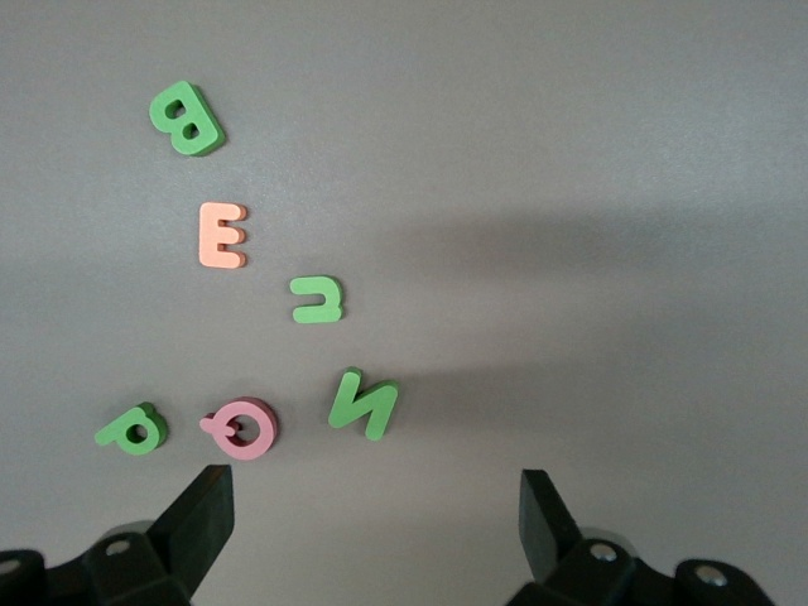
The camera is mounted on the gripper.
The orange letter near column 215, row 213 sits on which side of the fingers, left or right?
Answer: Left
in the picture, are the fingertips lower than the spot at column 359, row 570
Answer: No
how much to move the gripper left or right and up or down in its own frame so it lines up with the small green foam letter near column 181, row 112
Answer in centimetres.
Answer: Left: 9.9 cm, up: 15.0 cm
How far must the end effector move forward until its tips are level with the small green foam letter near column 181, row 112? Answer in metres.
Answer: 0.083 m
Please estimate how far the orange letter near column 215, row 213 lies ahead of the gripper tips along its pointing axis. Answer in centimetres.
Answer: 8.0 cm
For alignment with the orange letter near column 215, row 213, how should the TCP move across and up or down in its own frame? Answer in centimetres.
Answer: Left: 8.3 cm, up: 10.1 cm
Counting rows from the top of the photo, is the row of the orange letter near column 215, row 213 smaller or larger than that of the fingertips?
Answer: Smaller
